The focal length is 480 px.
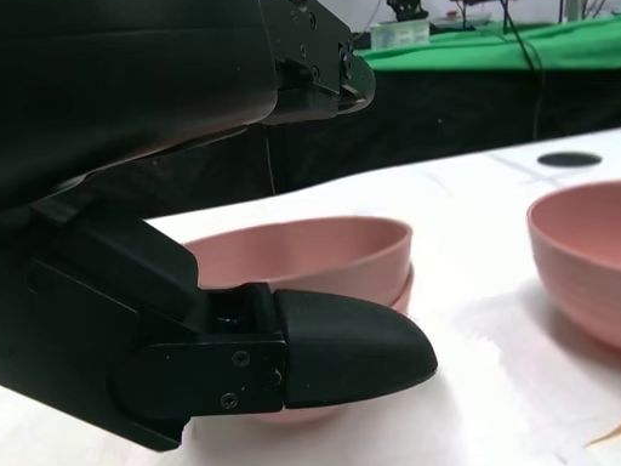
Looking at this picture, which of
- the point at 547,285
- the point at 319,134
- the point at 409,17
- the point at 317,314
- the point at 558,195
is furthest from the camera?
the point at 409,17

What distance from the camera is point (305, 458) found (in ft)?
0.635

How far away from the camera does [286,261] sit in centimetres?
26.1

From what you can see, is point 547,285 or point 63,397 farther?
point 547,285

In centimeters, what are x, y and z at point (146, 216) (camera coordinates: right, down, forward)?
(-28.5, -2.9, 82.2)

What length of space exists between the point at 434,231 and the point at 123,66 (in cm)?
34.8

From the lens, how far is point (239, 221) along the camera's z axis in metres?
0.465

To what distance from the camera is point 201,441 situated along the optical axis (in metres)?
0.207

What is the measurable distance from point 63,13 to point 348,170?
799 mm

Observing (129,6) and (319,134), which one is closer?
(129,6)

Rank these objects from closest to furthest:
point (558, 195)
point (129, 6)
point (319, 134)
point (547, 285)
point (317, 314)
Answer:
point (129, 6)
point (317, 314)
point (547, 285)
point (558, 195)
point (319, 134)

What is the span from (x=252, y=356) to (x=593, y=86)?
96.2cm

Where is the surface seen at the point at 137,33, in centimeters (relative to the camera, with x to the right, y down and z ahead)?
(-2.4, -2.8, 6.6)

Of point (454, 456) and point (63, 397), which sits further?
point (454, 456)

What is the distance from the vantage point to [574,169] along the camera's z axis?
1.606 feet

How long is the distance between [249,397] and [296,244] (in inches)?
6.59

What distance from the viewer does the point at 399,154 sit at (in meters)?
0.851

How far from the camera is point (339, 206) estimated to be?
1.538ft

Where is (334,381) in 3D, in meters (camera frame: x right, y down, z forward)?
(0.005, 0.031, 0.101)

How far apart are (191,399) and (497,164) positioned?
0.513 meters

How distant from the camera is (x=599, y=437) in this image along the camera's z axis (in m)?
0.189

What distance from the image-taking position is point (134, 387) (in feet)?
0.294

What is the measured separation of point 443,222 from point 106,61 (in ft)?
1.205
